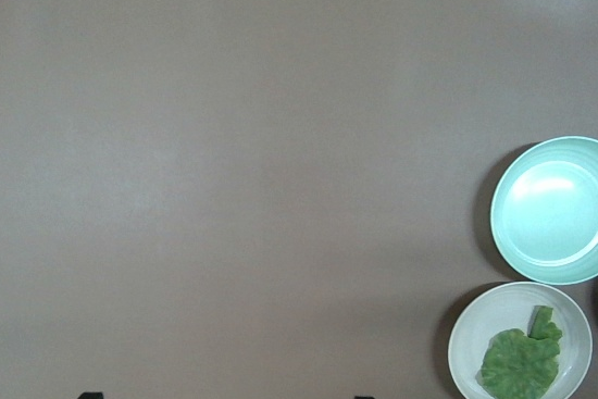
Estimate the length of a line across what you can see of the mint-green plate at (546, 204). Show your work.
Actual size: about 18.9 cm
Opposite edges: (545, 141), (545, 282)
Size in the image = 282 - 141 = 141 px
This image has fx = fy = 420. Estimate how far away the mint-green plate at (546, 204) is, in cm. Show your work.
Distance from the camera = focal length * actual size / size in the image = 420 * 18.9 / 141 = 56.3 cm
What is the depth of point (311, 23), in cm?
56.1
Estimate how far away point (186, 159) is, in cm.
58.5
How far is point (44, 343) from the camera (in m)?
0.620
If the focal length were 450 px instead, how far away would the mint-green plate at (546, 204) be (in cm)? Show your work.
Distance from the camera = focal length * actual size / size in the image = 450 * 18.9 / 141 = 60.3 cm
